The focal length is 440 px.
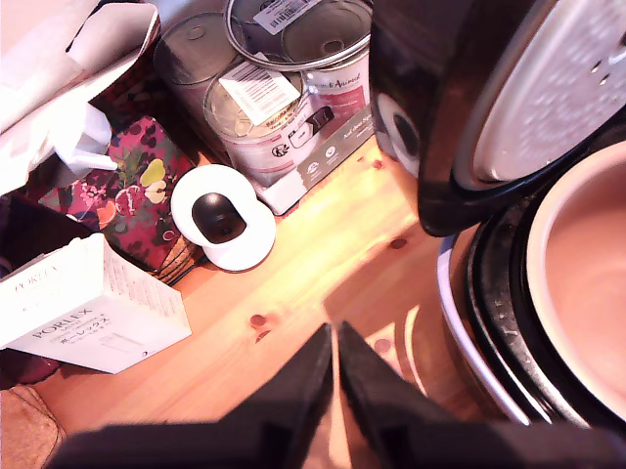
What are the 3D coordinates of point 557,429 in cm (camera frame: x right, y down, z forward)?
(3.0, 2.5, 5.6)

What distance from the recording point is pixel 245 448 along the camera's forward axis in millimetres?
54

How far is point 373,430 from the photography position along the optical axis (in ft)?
0.258

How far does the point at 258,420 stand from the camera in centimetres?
8.0

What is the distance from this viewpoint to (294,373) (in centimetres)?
9.8

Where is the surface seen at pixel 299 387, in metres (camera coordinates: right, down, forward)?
(-0.003, 0.032, 0.092)

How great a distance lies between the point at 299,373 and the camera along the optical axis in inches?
3.87

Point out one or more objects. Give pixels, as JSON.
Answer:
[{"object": "floral bag", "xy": [131, 191]}, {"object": "lid", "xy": [548, 88]}]

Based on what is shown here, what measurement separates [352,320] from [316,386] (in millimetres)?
313

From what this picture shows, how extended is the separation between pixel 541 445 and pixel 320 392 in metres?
0.054

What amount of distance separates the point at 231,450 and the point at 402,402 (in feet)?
0.136

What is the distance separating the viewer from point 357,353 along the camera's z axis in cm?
10.8

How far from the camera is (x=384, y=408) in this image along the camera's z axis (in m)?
0.083

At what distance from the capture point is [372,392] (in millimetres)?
89
